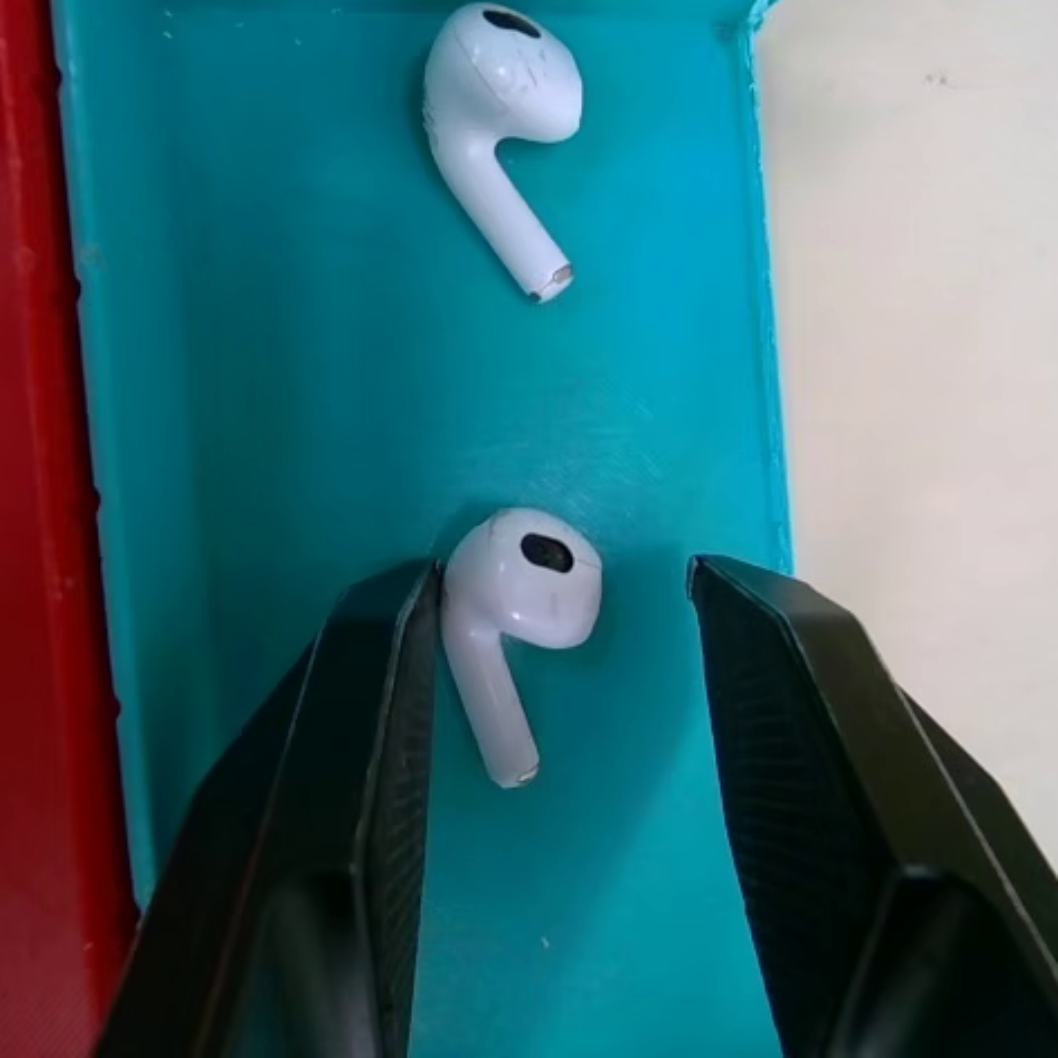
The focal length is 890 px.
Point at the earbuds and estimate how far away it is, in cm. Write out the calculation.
Position in the image: (508, 611)
Opposite edges: (470, 724), (551, 515)
Size in pixels = sqrt((551 - 470)**2 + (724 - 515)**2) = 224 px
Actual size ~ 2.6 cm
Depth = focal length * actual size / size in pixels = 890 * 2.6 / 224 = 10.3 cm
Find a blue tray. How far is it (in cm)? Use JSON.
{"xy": [262, 365], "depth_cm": 10.1}
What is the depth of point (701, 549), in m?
0.117
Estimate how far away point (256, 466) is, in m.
0.100
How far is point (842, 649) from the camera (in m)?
0.070
